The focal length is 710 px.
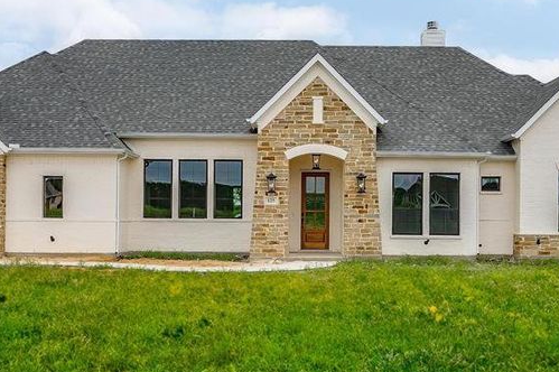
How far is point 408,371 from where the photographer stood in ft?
26.0

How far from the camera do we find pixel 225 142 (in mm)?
21048

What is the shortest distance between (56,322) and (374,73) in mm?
17845

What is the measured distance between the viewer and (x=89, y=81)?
77.5 feet

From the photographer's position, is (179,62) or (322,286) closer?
(322,286)

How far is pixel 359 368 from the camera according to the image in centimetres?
798

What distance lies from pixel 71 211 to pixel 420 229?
10.0m

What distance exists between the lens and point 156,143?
21.1m

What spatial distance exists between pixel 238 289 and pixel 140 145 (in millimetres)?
9427

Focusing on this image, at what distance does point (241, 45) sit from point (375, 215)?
31.0 ft

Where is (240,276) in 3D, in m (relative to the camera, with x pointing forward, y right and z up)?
(14.94, -0.83, -1.89)

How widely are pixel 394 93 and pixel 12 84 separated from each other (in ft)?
40.9

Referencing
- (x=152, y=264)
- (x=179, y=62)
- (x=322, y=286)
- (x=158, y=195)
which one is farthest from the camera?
(x=179, y=62)

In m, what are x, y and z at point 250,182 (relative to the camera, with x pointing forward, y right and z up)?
(21.16, -0.87, 0.12)

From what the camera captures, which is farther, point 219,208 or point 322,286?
point 219,208

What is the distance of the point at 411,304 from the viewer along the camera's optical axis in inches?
447

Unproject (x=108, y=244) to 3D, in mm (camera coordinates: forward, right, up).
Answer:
(19908, -4827, -1654)

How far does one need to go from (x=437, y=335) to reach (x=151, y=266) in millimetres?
9628

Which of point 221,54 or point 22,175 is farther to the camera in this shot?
point 221,54

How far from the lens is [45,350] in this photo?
850 centimetres

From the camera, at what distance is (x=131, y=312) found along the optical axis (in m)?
10.6

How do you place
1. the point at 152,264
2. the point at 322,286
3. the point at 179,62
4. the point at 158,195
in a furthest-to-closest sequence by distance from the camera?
1. the point at 179,62
2. the point at 158,195
3. the point at 152,264
4. the point at 322,286

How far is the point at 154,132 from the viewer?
2086 cm
